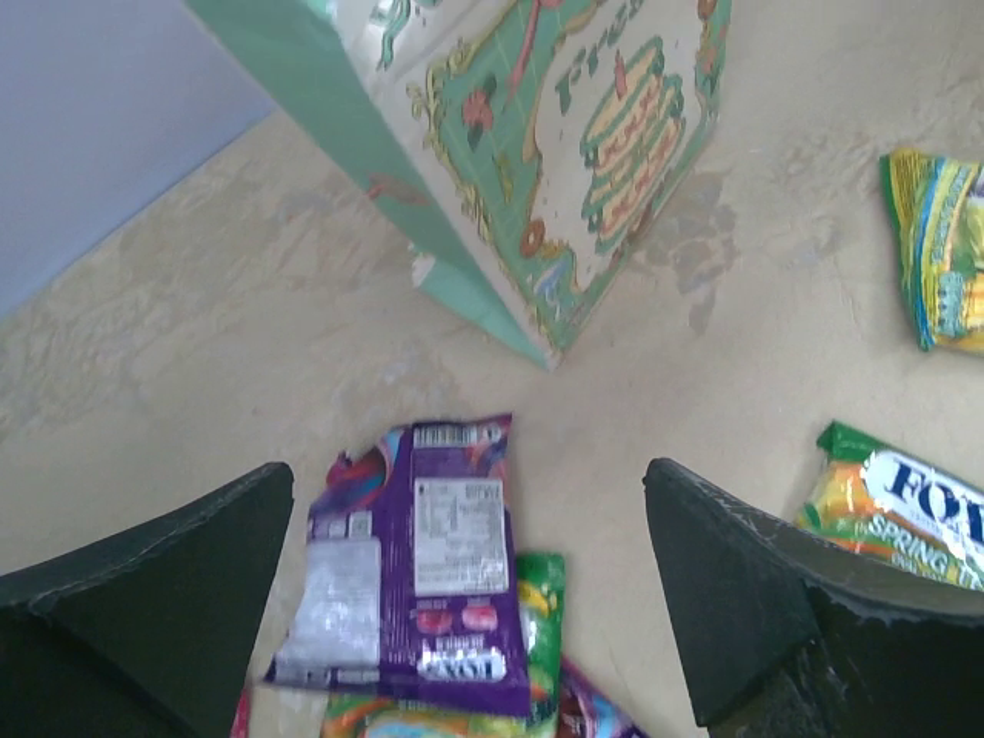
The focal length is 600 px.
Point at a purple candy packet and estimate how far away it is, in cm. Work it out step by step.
Pixel: (408, 614)
Edge pixels: (380, 442), (398, 698)
Size in the image = √((398 - 380)² + (698 - 442)²) = 257 px
Real size ≈ 13.2 cm
Distance = focal length · real size / size in the image = 600 · 13.2 / 257 = 30.8 cm
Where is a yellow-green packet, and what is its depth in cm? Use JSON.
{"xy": [934, 192], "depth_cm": 35.4}
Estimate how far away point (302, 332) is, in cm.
40.3
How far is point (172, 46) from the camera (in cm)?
39.1
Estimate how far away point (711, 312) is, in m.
0.379
